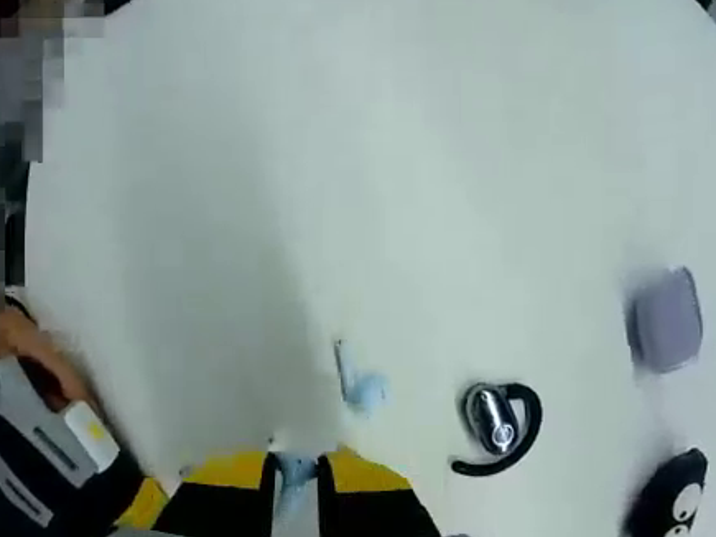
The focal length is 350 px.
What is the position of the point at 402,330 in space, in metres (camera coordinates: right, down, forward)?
(0.019, 0.026, 0.146)

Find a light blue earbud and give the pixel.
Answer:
[295, 471]

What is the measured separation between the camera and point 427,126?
0.166 metres

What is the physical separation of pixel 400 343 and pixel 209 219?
0.108m

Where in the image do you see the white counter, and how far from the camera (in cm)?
(446, 152), 16.3 cm

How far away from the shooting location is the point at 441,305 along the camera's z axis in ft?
0.484

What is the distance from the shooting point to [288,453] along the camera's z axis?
0.441 feet

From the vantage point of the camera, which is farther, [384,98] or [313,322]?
[384,98]

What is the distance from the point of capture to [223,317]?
0.149 m

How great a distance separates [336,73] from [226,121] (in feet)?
0.223

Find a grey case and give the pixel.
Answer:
(665, 318)

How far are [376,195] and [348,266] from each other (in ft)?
0.118

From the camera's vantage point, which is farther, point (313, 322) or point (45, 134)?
point (45, 134)

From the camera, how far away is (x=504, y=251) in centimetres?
15.2

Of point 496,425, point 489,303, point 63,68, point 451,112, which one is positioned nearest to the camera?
point 496,425

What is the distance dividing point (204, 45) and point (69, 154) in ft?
0.415

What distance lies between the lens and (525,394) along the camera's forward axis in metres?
0.132

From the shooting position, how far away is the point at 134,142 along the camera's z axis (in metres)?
0.174

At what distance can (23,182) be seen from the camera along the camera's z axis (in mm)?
178

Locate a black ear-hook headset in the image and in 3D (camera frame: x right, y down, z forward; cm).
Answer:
[501,429], at (6.2, 6.5, 12.5)

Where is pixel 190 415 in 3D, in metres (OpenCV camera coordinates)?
(-0.077, 0.070, 0.139)
